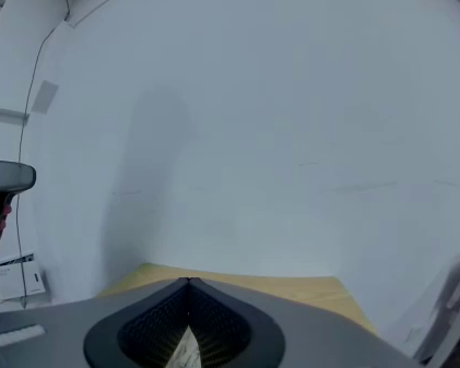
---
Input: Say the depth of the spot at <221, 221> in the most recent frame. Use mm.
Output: 438 millimeters
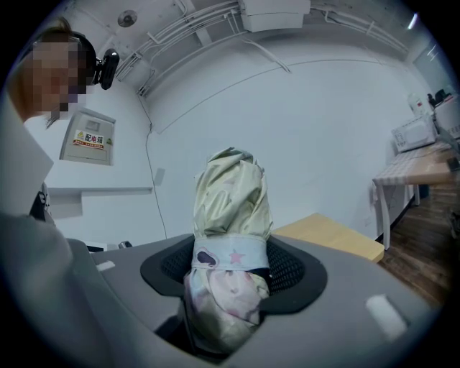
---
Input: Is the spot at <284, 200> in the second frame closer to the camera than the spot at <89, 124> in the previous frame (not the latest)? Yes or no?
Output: no
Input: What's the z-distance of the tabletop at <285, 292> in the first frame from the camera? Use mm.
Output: 343 millimeters
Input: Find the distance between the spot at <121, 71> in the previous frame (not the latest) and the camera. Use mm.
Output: 476 millimeters
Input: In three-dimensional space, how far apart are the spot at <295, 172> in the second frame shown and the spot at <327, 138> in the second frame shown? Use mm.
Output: 408 millimeters
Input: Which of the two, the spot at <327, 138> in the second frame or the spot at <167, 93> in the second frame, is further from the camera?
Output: the spot at <167, 93> in the second frame
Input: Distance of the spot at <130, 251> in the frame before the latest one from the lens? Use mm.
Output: 478 millimeters
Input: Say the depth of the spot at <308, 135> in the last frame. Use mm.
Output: 704 millimeters
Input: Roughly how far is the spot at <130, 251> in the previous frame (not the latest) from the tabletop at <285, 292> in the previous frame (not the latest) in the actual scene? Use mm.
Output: 503 millimeters
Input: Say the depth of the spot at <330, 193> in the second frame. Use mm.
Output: 649 millimeters
